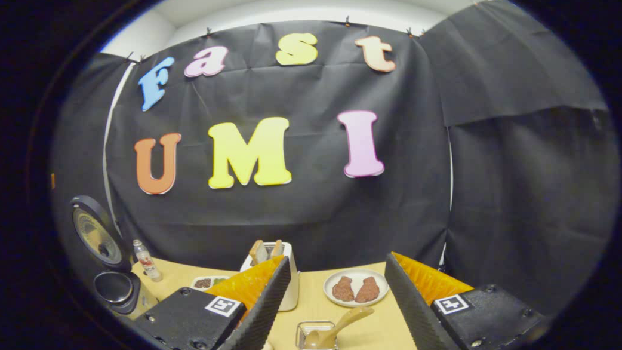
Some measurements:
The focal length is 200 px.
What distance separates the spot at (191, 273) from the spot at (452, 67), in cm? 157.0 cm
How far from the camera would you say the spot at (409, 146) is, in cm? 75.9 cm
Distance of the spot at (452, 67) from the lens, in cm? 59.3 cm
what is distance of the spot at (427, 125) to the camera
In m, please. 0.749 m
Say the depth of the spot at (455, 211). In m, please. 0.700 m
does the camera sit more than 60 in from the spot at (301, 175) no
